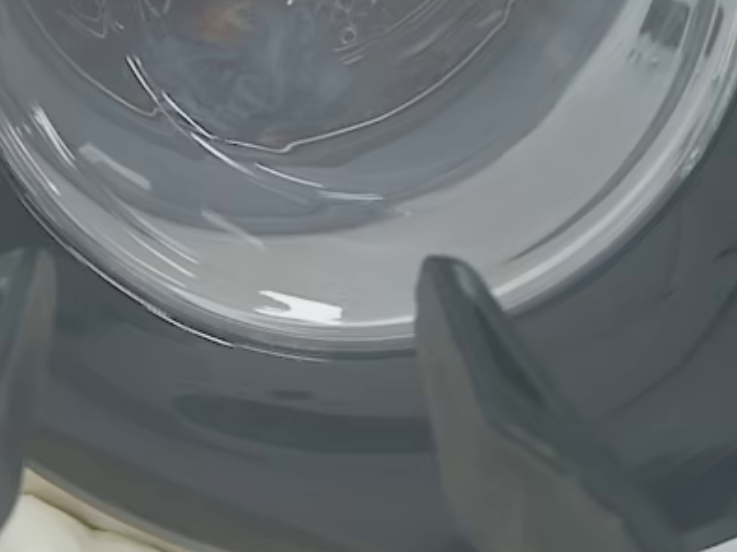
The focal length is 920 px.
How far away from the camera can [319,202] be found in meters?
0.502

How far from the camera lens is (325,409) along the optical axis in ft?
1.536

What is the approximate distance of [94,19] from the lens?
1.408 feet

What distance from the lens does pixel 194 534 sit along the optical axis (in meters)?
0.439

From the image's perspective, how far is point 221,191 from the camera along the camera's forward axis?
19.44 inches

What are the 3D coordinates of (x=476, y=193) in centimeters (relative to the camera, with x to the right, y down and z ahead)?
(5.5, -4.4, 49.6)

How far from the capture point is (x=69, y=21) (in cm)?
42.7

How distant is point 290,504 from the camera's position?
0.449 m

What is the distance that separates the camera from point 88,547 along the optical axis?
0.547 m

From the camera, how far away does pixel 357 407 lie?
464 millimetres
